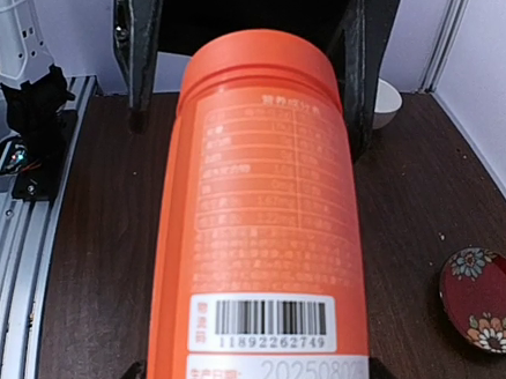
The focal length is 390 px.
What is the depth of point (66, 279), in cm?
41.8
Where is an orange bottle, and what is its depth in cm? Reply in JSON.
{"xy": [259, 326], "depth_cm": 6.5}
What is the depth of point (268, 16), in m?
0.17
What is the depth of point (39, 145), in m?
0.51
